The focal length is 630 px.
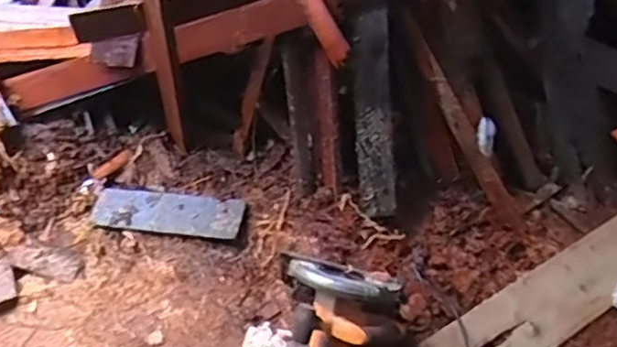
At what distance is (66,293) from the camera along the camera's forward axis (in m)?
1.688

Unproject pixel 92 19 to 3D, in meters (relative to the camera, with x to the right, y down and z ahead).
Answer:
(-0.617, -0.440, 1.797)

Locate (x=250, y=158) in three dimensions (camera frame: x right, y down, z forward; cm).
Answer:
(-17.5, -4.4, 188.9)

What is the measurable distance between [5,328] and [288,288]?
736 mm

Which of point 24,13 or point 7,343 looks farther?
point 24,13

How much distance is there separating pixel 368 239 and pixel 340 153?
0.853 feet

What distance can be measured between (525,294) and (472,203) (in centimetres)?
30.4

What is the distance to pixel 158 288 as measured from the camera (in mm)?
1680

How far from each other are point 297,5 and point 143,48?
1.561ft

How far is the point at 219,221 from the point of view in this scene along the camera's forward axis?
1725mm

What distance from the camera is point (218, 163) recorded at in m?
1.888

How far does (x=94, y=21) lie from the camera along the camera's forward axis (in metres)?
1.798

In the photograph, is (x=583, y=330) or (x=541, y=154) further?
(x=541, y=154)

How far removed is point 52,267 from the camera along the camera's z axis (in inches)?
68.00

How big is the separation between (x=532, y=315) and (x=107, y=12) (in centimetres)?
142.1

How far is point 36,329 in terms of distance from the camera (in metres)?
1.626

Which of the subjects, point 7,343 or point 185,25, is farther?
point 185,25

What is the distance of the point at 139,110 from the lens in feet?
6.421

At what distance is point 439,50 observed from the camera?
74.41 inches

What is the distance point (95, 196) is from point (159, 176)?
0.193 m

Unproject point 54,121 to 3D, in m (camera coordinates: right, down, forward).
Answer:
(-0.781, -0.161, 1.937)
